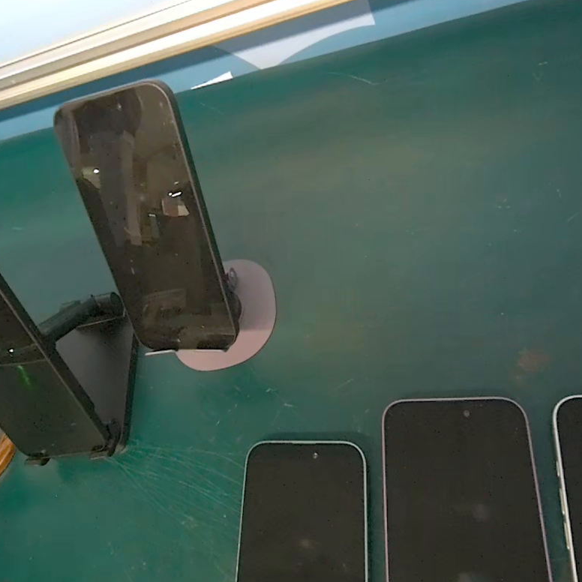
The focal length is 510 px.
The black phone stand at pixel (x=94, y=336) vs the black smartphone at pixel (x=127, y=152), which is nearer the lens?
The black smartphone.
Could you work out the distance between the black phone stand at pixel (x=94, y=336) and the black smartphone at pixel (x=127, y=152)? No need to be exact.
0.18 m.
